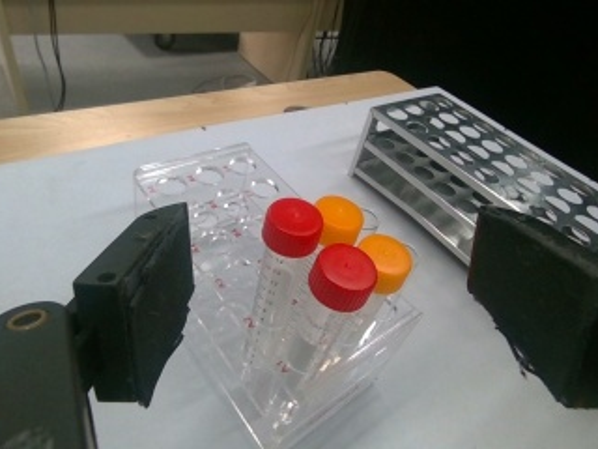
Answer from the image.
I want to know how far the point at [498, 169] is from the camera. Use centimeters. about 31.5 cm
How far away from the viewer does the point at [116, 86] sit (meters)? about 1.778 m
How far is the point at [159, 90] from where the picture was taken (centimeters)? about 182.9 cm
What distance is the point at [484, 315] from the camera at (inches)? about 11.9 in
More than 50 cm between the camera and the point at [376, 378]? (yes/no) no
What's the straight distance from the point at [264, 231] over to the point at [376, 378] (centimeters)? about 14.7 cm
